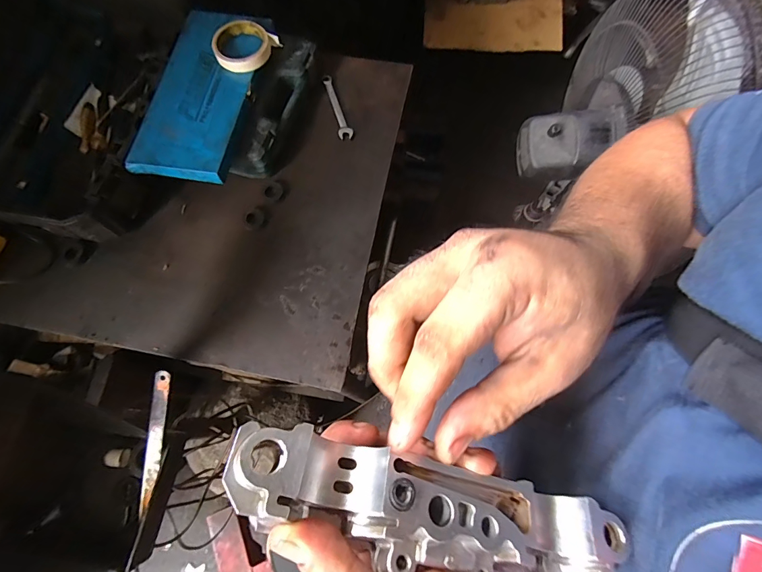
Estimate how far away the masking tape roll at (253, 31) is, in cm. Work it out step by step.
Opposite edges: (211, 45), (281, 45)
Physical size across the view ≈ 11.7 cm
Size in the image = 281 − 211 = 70 px
Focal length ≈ 380 px
Depth = focal length × physical size / size in the image = 380 × 11.7 / 70 = 63.5 cm
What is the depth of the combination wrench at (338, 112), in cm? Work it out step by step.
Opposite edges: (328, 75), (348, 140)
Physical size across the view ≈ 12.5 cm
Size in the image = √((348 − 328)² + (140 − 75)²) = 68 px
Depth = focal length × physical size / size in the image = 380 × 12.5 / 68 = 69.9 cm
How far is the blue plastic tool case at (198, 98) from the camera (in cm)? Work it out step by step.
Opposite edges: (231, 14), (171, 177)
Physical size across the view ≈ 28.6 cm
Size in the image = √((231 − 171)² + (177 − 14)²) = 174 px
Depth = focal length × physical size / size in the image = 380 × 28.6 / 174 = 62.5 cm
